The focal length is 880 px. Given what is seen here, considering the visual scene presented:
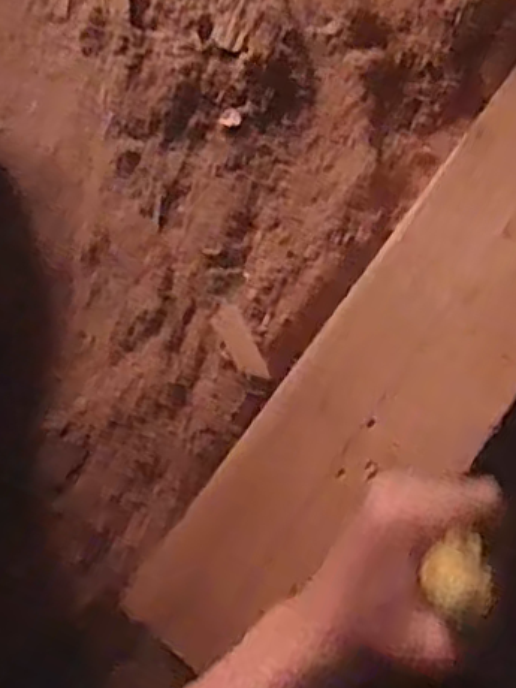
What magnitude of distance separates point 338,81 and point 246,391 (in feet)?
0.791

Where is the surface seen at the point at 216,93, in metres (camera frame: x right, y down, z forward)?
(-0.030, -0.183, 0.634)

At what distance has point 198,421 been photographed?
583mm

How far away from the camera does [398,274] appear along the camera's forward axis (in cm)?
54.5

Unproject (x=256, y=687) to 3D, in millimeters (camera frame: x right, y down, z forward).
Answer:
(0, 139, 370)

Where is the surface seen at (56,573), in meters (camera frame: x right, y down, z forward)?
(-0.127, 0.144, 0.575)

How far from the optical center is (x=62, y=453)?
0.589 metres

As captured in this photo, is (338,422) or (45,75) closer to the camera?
(338,422)

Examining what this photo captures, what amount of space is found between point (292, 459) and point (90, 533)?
0.148 m

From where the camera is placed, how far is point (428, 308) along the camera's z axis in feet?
1.778

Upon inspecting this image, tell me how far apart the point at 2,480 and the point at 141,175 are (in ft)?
0.753

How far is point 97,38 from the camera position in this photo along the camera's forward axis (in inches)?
25.22

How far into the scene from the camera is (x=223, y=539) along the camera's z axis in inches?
20.14

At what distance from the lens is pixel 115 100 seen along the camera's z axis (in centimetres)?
63.6

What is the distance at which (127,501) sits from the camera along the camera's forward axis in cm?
57.8

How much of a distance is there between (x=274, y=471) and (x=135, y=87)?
0.302 m

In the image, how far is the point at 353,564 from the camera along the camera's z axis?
0.369 metres

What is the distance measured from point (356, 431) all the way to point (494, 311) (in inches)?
4.49

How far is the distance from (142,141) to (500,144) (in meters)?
0.252
